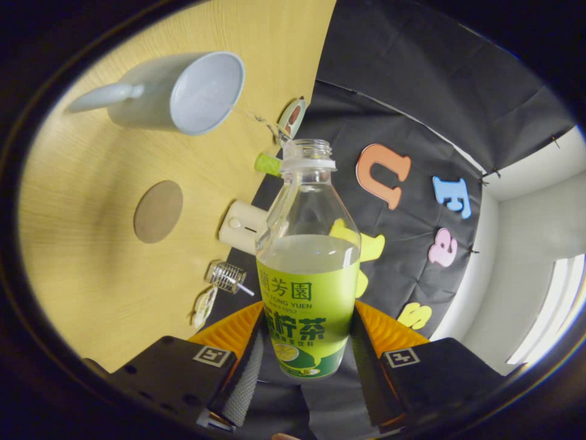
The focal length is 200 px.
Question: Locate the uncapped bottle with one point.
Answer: (309, 269)

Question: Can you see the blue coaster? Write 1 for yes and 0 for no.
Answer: 0

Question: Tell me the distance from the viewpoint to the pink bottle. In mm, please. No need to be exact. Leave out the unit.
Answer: pink bottle not visible

